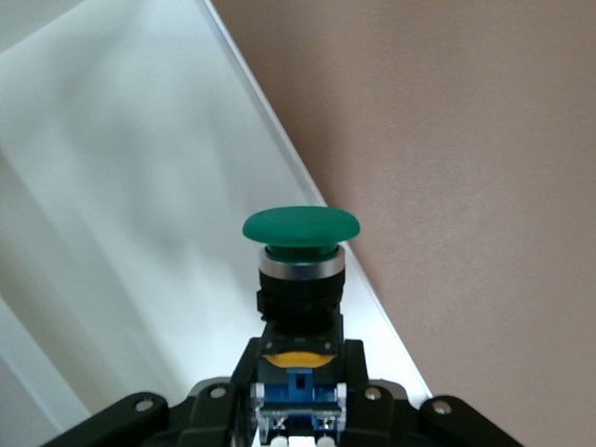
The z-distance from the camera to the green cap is 123 mm.
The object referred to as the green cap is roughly 36 mm long.
